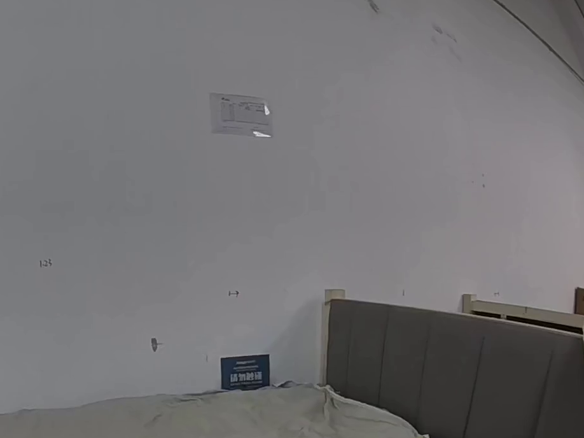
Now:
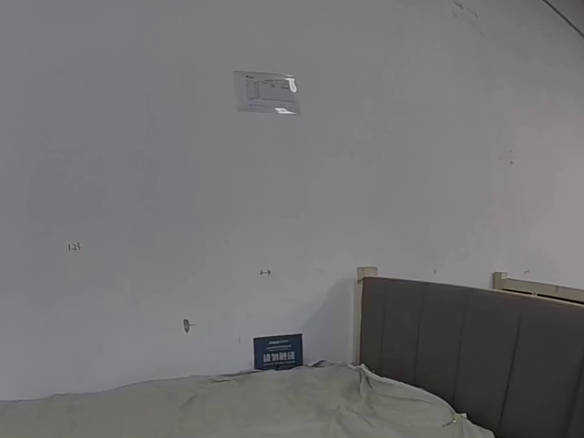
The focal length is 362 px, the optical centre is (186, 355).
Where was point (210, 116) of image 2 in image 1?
[184, 137]
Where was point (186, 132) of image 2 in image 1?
[160, 152]
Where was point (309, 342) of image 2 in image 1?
[276, 362]
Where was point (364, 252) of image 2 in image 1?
[332, 275]
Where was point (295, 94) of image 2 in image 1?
[269, 117]
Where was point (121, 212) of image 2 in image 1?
[93, 230]
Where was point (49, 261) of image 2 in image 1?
[21, 276]
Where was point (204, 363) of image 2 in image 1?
[171, 382]
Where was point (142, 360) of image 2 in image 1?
[109, 378]
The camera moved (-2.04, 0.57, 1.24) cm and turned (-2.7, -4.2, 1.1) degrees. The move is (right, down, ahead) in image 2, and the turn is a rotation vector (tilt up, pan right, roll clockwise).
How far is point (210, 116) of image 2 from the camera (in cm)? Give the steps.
Match in image 1: (184, 137)
Lens distortion: too large to triangulate
Depth by eye ~ 101.4 cm
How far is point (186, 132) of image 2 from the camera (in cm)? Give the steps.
Match in image 1: (160, 152)
Lens distortion: too large to triangulate
Depth by eye ~ 102.2 cm
